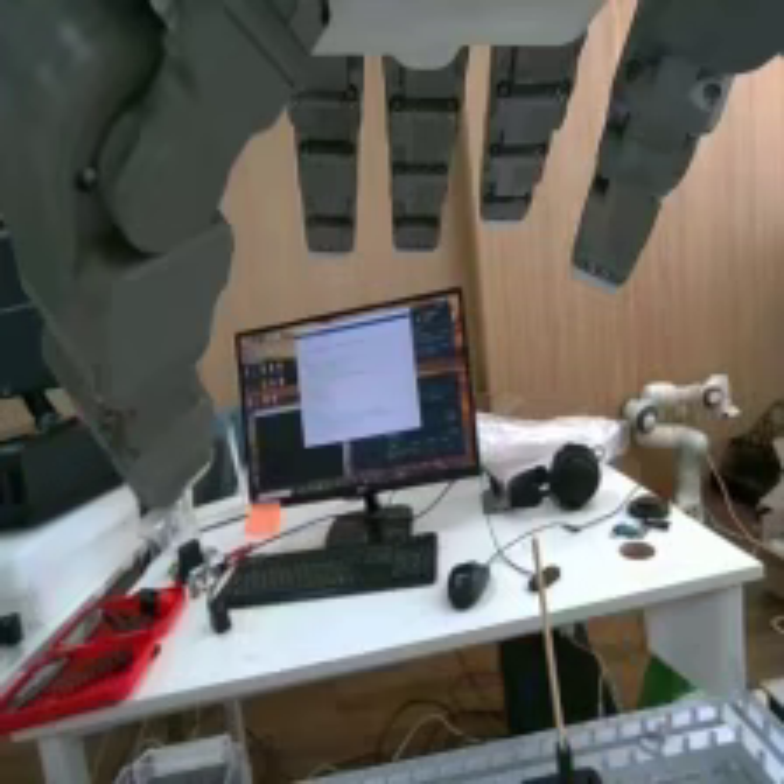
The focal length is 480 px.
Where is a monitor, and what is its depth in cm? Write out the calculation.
Location: (358, 393)
Edges: (245, 432), (474, 407)
Size in the image = sqrt((474 - 245)**2 + (432 - 407)**2) = 230 px
Real size ~ 53.9 cm
Depth = focal length * real size / size in the image = 480 * 53.9 / 230 = 112.5 cm
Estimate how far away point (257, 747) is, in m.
1.799
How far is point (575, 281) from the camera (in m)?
2.539
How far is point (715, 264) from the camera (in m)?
2.660
